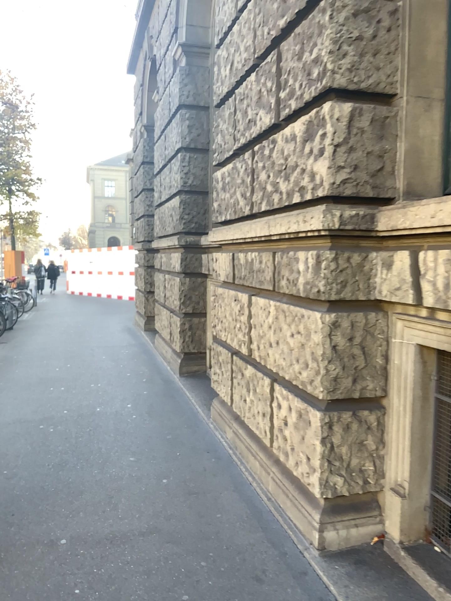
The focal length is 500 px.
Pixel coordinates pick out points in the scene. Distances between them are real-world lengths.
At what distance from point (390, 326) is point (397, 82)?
121cm

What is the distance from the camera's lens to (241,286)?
3.74 m

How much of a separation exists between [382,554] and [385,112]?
2.18 metres

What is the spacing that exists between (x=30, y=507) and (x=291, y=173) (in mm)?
2559

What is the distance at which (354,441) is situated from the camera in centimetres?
260

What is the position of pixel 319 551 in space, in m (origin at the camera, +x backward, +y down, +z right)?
(-2.56, 1.31, 0.48)

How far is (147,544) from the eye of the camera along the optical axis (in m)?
2.71

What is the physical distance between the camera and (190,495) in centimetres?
325

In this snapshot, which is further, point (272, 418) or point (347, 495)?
point (272, 418)

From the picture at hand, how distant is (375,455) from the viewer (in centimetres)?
261

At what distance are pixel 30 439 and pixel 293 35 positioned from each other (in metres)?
3.67

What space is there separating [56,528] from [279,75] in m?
2.94

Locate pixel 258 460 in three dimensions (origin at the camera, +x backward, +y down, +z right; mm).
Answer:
(-3463, 1147, 233)

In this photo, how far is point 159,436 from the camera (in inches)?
169

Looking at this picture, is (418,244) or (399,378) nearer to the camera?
(418,244)

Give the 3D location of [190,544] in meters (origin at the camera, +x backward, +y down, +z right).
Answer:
(-2.71, 1.35, -0.18)

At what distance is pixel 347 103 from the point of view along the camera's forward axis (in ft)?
8.01

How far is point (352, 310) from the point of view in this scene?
2572mm

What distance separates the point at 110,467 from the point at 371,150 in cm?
280

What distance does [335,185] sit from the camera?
2.49 m

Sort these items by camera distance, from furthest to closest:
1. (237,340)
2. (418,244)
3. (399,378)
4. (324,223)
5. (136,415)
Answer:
(136,415), (237,340), (324,223), (399,378), (418,244)

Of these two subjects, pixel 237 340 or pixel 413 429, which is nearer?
pixel 413 429

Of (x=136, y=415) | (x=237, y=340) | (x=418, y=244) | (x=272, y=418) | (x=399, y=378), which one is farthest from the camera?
(x=136, y=415)
